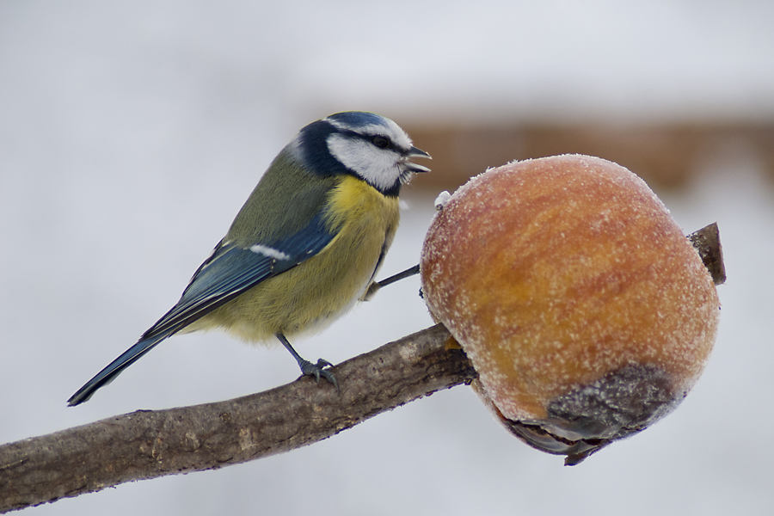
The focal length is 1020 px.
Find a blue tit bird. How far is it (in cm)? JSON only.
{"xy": [297, 241], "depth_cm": 28.1}
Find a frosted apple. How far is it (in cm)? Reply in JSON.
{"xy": [570, 299], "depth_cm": 21.1}
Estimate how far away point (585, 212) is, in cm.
21.6
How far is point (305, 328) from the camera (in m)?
0.286
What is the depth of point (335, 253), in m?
0.280
